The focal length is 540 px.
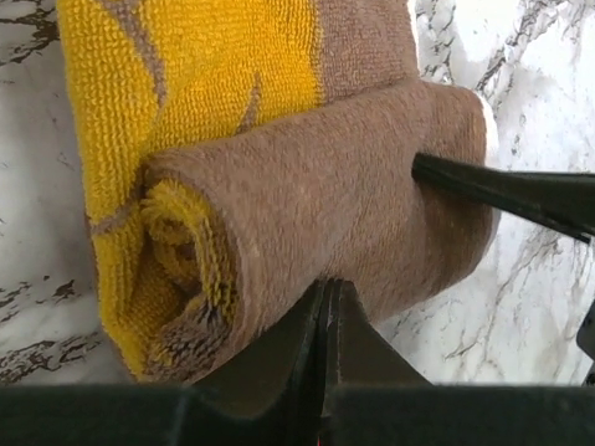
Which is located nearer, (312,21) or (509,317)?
(312,21)

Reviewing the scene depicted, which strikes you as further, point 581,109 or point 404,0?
point 581,109

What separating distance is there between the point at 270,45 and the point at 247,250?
0.060 meters

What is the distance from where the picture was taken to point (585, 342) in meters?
0.175

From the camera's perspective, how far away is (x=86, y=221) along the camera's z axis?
13.8 centimetres

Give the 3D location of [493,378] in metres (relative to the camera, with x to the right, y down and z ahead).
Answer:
(0.104, 0.083, 0.276)

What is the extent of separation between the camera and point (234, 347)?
110 mm

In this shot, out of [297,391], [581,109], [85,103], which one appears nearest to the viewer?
[297,391]

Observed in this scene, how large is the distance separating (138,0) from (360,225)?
75mm

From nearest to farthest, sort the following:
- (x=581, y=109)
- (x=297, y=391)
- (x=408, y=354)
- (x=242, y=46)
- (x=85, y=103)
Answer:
1. (x=297, y=391)
2. (x=85, y=103)
3. (x=242, y=46)
4. (x=408, y=354)
5. (x=581, y=109)

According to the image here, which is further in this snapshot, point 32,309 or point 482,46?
point 482,46

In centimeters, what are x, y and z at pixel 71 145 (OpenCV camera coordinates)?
(-5.4, -1.8, 13.5)

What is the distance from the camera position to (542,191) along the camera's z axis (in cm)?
14.0

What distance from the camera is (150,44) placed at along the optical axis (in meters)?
0.118

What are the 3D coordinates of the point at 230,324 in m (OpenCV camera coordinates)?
(-0.013, 0.020, 0.109)

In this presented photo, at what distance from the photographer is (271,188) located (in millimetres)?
119

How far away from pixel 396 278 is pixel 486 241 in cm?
4.9

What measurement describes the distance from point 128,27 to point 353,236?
72mm

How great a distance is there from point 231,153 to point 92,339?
0.063 m

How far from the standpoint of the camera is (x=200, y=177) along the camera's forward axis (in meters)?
0.110

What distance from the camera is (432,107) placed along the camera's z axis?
0.174 metres

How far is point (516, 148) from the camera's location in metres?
0.273
